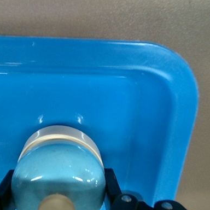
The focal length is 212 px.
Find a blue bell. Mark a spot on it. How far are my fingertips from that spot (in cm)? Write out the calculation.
Where the fingertips would meet: at (60, 177), depth ~ 16.4 cm
Blue bell: at (58, 188), depth ~ 11.6 cm
Forward = object depth - fingertip depth = 11.6 - 16.4 = -4.8 cm
Right of the fingertips ~ 0.2 cm
Down from the fingertips ~ -1.2 cm
Total distance = sqrt(forward**2 + right**2 + down**2) = sqrt((-4.8)**2 + 0.2**2 + (-1.2)**2) = 5.0 cm
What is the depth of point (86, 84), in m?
0.14
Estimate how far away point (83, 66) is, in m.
0.11
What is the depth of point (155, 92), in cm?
12.7
